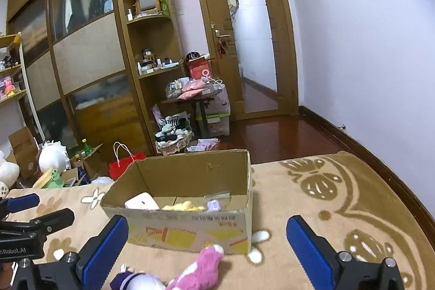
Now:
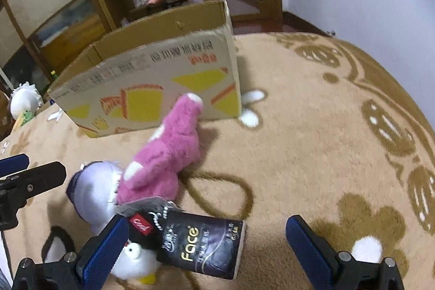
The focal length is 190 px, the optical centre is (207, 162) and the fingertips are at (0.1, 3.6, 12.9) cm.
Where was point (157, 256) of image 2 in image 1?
out of view
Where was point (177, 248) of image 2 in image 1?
out of view
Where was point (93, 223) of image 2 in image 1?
out of view
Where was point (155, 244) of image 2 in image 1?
out of view
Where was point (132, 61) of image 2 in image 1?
[177, 216]
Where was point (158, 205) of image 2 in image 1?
out of view
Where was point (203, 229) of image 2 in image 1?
out of view
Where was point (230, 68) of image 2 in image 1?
[245, 230]
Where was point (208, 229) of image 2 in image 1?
out of view
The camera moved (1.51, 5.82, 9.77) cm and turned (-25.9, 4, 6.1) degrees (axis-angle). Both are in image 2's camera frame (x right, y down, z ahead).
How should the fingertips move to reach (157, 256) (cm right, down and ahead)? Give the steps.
In image 1: out of view, so can't triangulate
Depth: about 13.5 cm
Right of the camera: about -4.0 cm
Down from the camera: about 7.5 cm
From the fingertips = (right, down, depth) - fingertips = (-4.0, 7.5, 13.5) - (0.1, 3.6, 12.9) = (-4.1, 3.9, 0.6) cm
Between the fingers? no
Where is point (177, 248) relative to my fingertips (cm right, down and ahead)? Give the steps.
In image 1: out of view, so can't triangulate
Depth: about 13.3 cm
Right of the camera: about -2.3 cm
Down from the camera: about 6.6 cm
From the fingertips = (right, down, depth) - fingertips = (-2.3, 6.6, 13.3) - (0.1, 3.6, 12.9) = (-2.4, 3.0, 0.4) cm
Between the fingers? no
